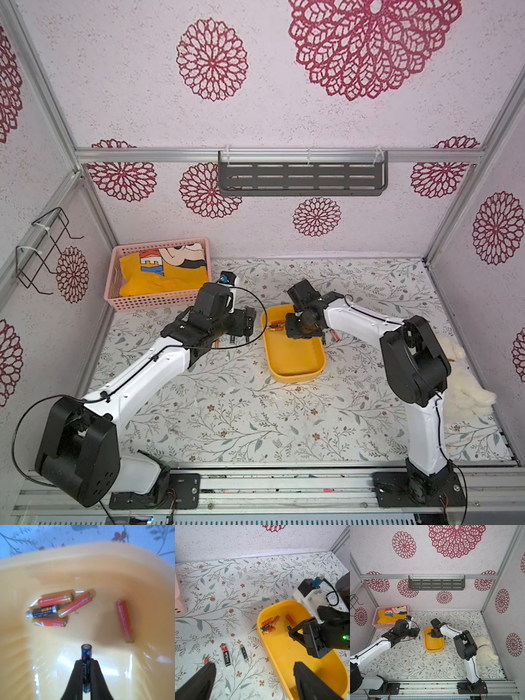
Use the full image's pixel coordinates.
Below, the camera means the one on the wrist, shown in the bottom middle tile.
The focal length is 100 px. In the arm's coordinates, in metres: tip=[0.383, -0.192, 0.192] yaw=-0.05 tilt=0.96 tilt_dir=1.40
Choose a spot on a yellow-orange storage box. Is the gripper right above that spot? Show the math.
Yellow-orange storage box: pixel (289, 655)
Going straight down, the gripper lands at: (245, 666)
Offset right in the picture ~ 0.126 m
Offset up in the picture ~ 0.027 m
Picture right, in the arm's axes = (cos(yaw), sin(yaw)) = (cos(-0.05), sin(-0.05)) = (0.999, -0.050)
Picture up, in the arm's axes = (-sin(yaw), cos(yaw)) = (0.050, 0.999)
Move = offset right * picture right + offset up * picture up = 0.126 * (0.999, -0.050) + 0.027 * (0.050, 0.999) = (0.127, 0.021) m
New position = tip + move = (0.383, -0.192) + (0.127, 0.021) = (0.510, -0.171) m
Distance to move = sqrt(0.127**2 + 0.021**2) = 0.129 m
Lined up (within 0.02 m)? 0.129 >= 0.02, so no
